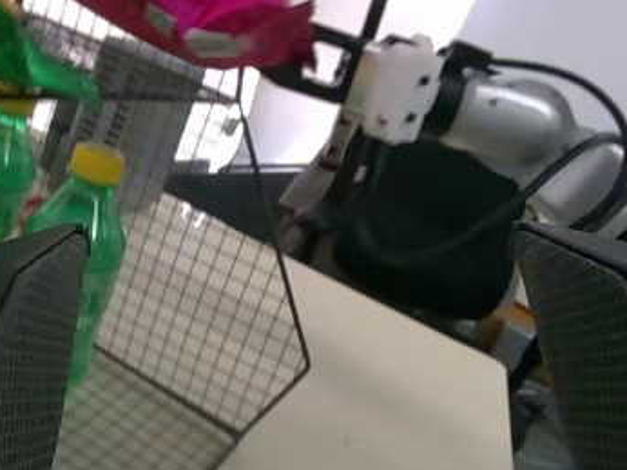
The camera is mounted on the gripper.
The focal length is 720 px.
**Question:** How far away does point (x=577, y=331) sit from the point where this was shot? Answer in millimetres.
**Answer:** 91 mm

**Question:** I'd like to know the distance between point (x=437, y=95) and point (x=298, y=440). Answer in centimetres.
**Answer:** 25.6 cm

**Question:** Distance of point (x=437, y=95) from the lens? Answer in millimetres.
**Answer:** 417 mm

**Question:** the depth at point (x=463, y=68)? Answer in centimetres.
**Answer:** 42.3 cm

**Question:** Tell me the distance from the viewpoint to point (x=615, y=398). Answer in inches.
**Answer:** 3.3 in

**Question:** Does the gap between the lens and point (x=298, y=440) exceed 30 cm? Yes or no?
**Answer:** yes

